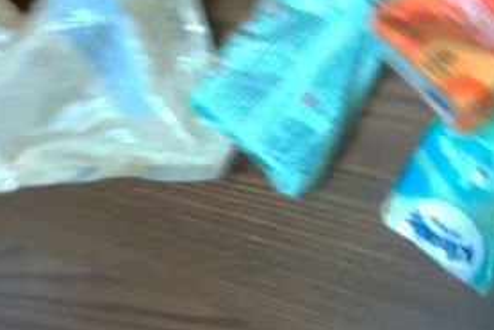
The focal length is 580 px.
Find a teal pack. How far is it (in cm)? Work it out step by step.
Position in the image: (282, 99)
Endpoints: (254, 9), (377, 75)
Size in the image = √((377 − 254)² + (75 − 9)²) = 140 px
True size ≈ 6.2 cm
Depth = focal length × true size / size in the image = 580 × 6.2 / 140 = 25.7 cm
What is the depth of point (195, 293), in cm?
32.6
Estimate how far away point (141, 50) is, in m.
0.273
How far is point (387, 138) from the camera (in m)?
0.260
